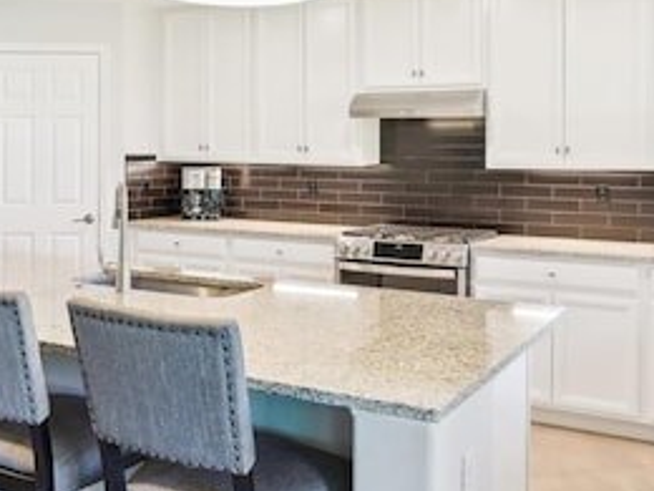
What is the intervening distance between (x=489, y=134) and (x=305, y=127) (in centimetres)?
112

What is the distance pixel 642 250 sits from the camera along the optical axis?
14.8 ft

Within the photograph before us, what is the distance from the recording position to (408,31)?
5.00m

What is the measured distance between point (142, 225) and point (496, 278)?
2.25 m

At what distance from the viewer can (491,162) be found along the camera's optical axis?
4894 millimetres

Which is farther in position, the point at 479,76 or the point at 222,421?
the point at 479,76

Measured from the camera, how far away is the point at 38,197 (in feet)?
18.1

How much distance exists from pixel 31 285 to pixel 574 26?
10.0 feet

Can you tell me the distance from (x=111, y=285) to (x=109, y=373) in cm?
123

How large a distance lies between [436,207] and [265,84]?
1274mm

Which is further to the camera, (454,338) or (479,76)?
(479,76)

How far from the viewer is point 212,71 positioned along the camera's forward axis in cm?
563

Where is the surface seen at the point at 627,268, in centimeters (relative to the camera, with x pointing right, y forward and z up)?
(137, 437, -9)

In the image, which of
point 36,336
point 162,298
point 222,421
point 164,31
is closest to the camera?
point 222,421

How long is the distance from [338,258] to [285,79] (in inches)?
48.1

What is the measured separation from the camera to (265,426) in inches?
96.0

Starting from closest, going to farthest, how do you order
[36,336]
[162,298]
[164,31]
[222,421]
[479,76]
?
[222,421] < [36,336] < [162,298] < [479,76] < [164,31]

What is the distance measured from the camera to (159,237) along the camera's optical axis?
555 cm

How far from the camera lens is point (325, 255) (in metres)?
5.09

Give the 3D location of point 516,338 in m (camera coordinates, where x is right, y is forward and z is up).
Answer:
(0.48, 2.42, -0.23)

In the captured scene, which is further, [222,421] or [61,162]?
[61,162]

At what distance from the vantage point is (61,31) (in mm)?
5441

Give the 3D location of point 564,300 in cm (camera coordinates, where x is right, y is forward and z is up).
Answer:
(112, 450, -25)
